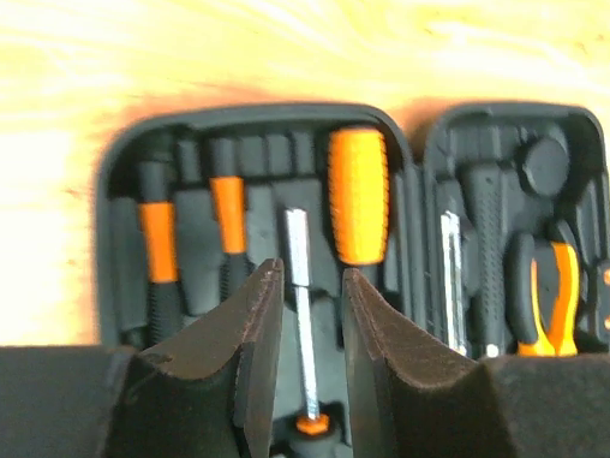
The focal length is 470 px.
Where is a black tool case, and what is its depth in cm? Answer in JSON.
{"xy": [542, 150], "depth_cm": 28.4}
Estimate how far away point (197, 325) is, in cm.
9.4
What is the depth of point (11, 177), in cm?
18.5
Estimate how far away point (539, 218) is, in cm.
29.9
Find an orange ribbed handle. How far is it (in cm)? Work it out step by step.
Pixel: (358, 171)
Edge pixels: (330, 196), (388, 196)
Size in the image = 388 - 330 = 58 px
Real size ≈ 2.7 cm
Distance = focal length × real size / size in the image = 470 × 2.7 / 58 = 21.9 cm
